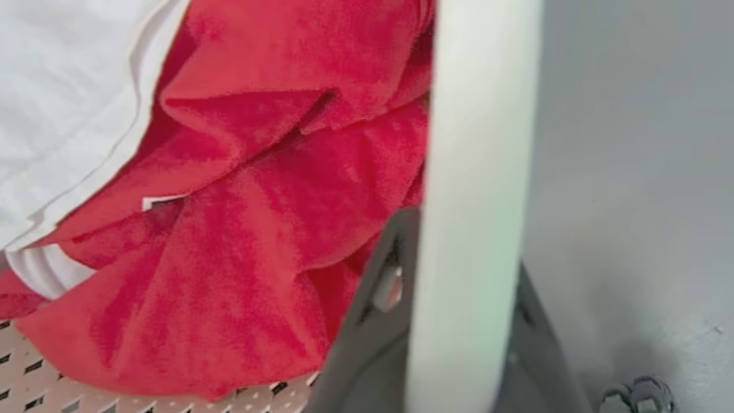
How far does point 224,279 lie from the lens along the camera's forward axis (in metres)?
0.20

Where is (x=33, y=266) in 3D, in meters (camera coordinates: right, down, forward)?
(-0.111, 0.020, 0.228)

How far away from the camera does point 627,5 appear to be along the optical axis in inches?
15.50

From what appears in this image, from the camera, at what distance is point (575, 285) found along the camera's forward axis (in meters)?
0.46

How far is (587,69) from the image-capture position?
41.1 centimetres

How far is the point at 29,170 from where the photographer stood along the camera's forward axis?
0.714 ft

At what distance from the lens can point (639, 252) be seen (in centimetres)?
43.7

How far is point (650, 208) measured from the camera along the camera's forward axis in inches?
16.81

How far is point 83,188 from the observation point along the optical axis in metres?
0.21

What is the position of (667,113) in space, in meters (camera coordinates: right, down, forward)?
(0.195, -0.061, 0.404)

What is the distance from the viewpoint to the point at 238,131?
19.2cm

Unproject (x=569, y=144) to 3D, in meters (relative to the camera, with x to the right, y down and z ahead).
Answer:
(0.139, -0.043, 0.437)
